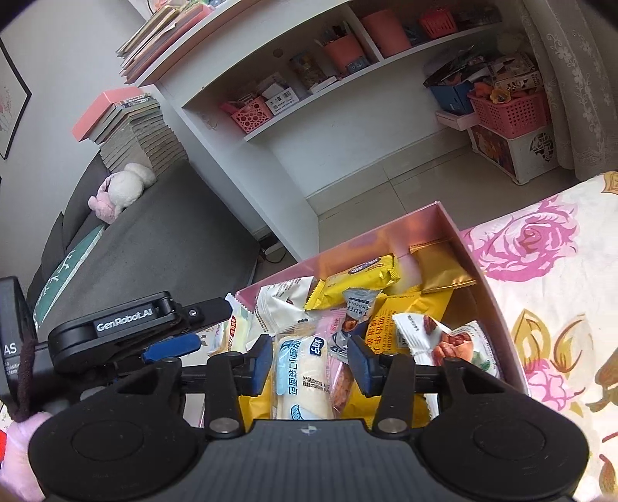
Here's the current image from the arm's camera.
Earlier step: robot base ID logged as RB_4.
Operator: State how much farther from the camera the surface at [314, 93] is than the white bread packet at [303, 371]. Use cm.
Robot: 52
Operator: How far apart are the white bread packet at [303, 371] and the plush toy at [123, 189] in real space, point to point in cm?
Robot: 75
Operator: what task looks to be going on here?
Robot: It looks like packets are being picked from or placed into an open container.
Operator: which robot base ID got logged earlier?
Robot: The logged robot base ID was RB_4.
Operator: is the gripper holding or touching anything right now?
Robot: The jaws are apart on either side of a white packet with blue print, but it isn't clear if they are touching it.
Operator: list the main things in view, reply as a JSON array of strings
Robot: ["black gripper", "pink box", "assorted packets", "floral tablecloth", "curtain", "grey sofa", "plush toy", "stacks of books", "white shelves", "baskets"]
